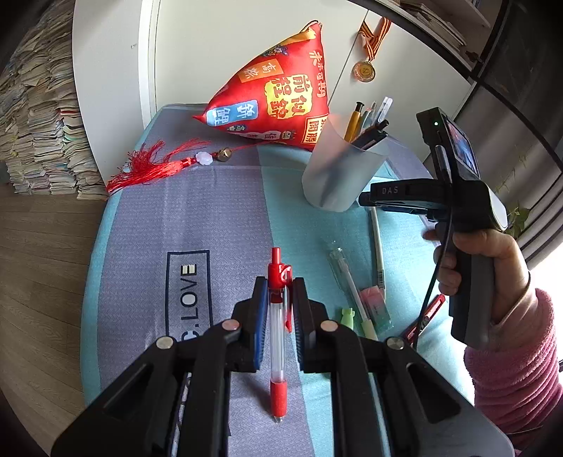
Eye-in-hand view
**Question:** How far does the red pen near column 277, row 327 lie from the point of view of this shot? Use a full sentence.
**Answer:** The z-distance from the camera to the red pen near column 277, row 327 is 4.5 in.

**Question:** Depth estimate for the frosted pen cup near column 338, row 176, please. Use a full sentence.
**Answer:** Judging by eye, the frosted pen cup near column 338, row 176 is 8.2 in from the camera.

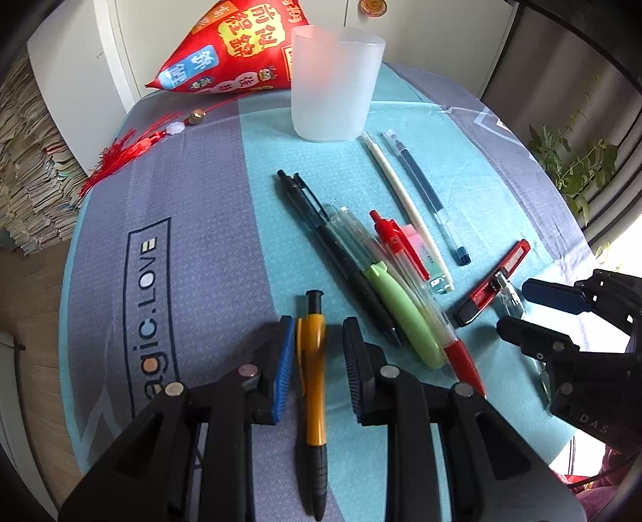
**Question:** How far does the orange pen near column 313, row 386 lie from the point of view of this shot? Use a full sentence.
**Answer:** The z-distance from the camera to the orange pen near column 313, row 386 is 4.2 in.

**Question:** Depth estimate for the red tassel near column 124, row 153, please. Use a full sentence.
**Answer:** Judging by eye, the red tassel near column 124, row 153 is 6.6 in from the camera.

